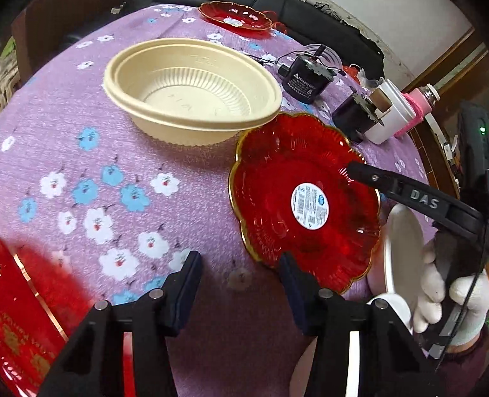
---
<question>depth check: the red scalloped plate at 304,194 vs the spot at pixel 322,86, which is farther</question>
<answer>spot at pixel 322,86</answer>
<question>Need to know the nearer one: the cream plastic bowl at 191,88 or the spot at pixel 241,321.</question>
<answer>spot at pixel 241,321</answer>
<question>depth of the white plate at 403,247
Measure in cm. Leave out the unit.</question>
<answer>19.0</answer>
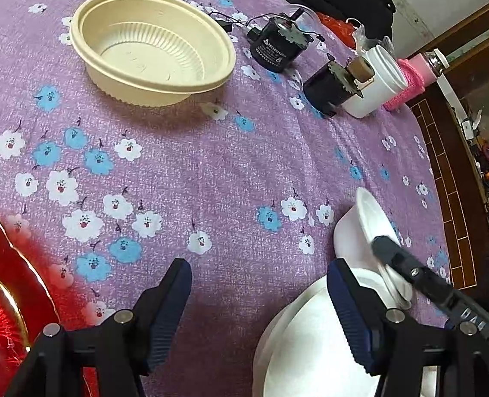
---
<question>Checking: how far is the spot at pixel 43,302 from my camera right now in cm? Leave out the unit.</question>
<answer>8.8</answer>
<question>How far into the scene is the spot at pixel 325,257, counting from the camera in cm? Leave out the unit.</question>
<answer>25.1</answer>
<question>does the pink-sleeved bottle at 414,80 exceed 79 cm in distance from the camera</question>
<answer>No</answer>
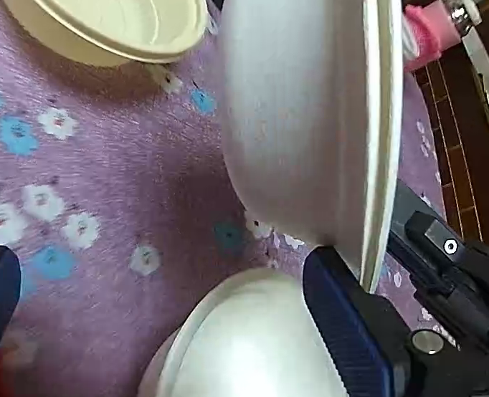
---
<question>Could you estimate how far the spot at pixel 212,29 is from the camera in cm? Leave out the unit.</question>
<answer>34.1</answer>
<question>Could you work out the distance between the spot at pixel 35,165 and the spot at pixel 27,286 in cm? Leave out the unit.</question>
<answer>6.1</answer>
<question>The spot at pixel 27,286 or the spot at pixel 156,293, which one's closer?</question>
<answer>spot at pixel 27,286</answer>
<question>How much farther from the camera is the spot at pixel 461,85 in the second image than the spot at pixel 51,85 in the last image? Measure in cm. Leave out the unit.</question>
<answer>81.0</answer>
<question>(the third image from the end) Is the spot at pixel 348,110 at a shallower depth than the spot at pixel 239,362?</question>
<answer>No</answer>
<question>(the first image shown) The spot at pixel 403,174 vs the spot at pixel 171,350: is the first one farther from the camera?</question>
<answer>Yes</answer>
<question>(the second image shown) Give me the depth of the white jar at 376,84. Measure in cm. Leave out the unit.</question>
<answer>32.7</answer>
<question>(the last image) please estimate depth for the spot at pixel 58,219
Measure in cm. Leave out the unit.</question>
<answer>20.1</answer>
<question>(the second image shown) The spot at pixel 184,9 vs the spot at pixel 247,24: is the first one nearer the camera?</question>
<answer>Yes</answer>
